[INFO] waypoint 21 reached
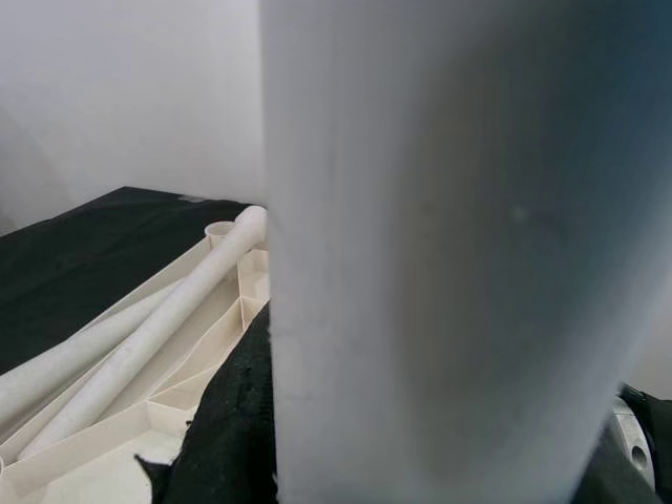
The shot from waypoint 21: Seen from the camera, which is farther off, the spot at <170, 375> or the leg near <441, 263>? the spot at <170, 375>
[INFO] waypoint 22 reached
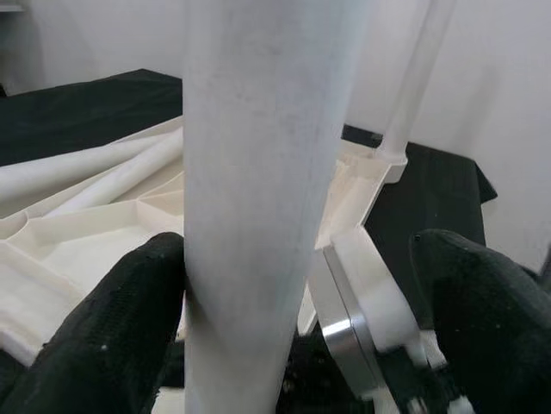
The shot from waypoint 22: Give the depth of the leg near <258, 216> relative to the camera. 7.1 cm
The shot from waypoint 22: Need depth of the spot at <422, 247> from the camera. 9.4 cm
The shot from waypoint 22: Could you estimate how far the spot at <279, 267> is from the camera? 7.8 cm
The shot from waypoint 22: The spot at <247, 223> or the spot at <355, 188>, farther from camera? the spot at <355, 188>
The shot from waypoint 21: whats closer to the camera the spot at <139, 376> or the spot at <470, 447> the spot at <470, 447>
